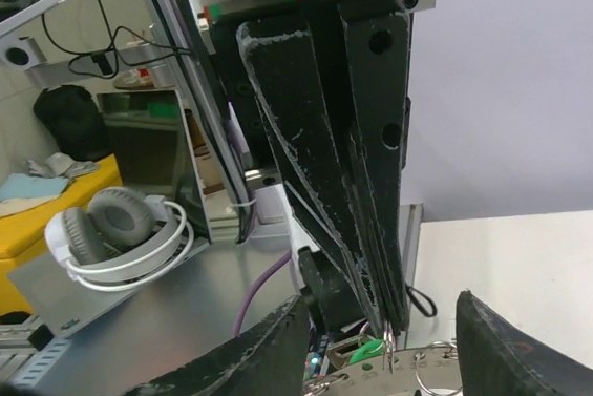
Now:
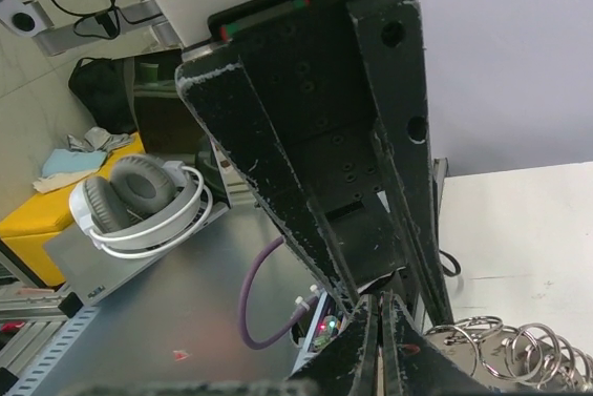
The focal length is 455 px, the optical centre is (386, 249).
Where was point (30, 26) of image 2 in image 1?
[24, 61]
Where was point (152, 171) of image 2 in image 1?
[133, 205]
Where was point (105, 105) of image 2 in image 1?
[70, 131]
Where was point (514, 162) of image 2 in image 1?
[485, 210]
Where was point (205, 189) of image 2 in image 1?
[186, 225]
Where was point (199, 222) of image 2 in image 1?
[180, 256]
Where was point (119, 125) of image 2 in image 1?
[83, 152]
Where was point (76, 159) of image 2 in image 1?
[34, 184]
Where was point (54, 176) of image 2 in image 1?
[9, 201]
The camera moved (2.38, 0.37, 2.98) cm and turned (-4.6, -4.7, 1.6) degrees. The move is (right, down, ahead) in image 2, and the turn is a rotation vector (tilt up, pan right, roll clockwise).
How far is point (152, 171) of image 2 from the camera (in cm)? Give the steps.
Same point in image 1: (133, 205)
Lens distortion: small
Corrected for the turn = (133, 205) rotated by (4.6, 4.7, -1.6) degrees = (176, 177)
Shift in x = 176 - 152 = 24 px
Pixels from centre = 176 - 386 = -210 px
Depth = (focal length * move right - pixels from centre * move ahead) / shift = (455 * 2.38 - (-210) * 2.98) / 24 = (1082.9 - (-625.8)) / 24 = 1708.7 / 24 = 71.2 cm
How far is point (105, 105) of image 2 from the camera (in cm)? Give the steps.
Same point in image 1: (70, 131)
Lens distortion: small
Corrected for the turn = (70, 131) rotated by (4.6, 4.7, -1.6) degrees = (113, 107)
Shift in x = 113 - 105 = 8 px, too small to triangulate
Depth ≈ 252.8 cm
